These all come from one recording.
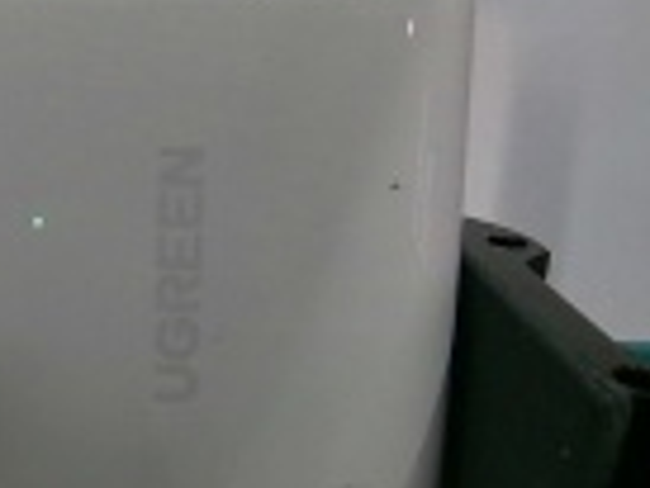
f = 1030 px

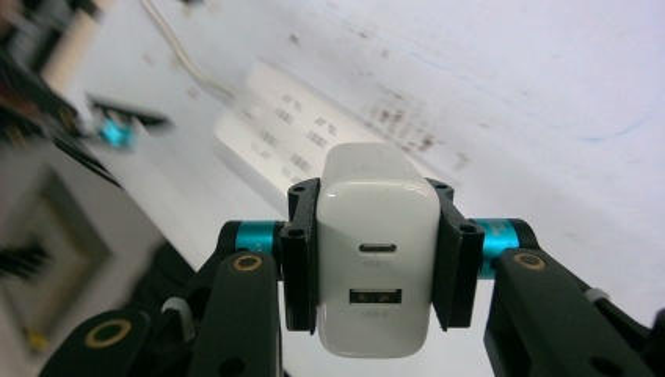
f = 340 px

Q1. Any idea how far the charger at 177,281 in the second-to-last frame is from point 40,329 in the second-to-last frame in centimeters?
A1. 1.3 cm

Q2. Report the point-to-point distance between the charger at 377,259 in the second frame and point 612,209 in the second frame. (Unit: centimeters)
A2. 23.8 cm

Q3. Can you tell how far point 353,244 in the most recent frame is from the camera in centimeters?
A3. 8.7 cm

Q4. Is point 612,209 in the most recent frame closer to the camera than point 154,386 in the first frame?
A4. nope

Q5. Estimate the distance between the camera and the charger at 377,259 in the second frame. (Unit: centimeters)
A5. 8.8 cm

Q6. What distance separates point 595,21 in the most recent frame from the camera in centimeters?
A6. 25.8 cm

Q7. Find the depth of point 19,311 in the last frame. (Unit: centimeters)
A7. 170.9 cm

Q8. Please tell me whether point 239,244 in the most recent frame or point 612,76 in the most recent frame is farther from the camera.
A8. point 612,76 in the most recent frame

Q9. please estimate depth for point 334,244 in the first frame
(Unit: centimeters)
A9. 9.1 cm

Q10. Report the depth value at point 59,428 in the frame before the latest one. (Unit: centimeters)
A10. 8.9 cm

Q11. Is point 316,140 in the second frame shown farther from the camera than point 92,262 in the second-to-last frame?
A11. yep

